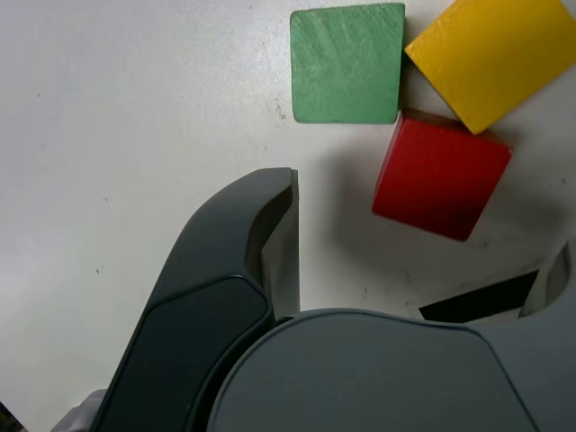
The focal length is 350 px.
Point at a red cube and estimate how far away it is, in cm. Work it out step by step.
Location: (442, 175)
Opposite edges: (385, 157), (493, 193)
Size in pixels = √((493 - 385)² + (193 - 157)²) = 114 px
True size ≈ 4.0 cm
Distance from the camera = focal length · true size / size in pixels = 350 · 4.0 / 114 = 12.3 cm
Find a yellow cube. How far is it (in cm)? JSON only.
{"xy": [490, 54], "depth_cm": 11.2}
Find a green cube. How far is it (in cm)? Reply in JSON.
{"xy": [347, 63], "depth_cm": 12.9}
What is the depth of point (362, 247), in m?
0.20
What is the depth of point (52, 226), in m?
0.26
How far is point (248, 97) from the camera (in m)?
0.18
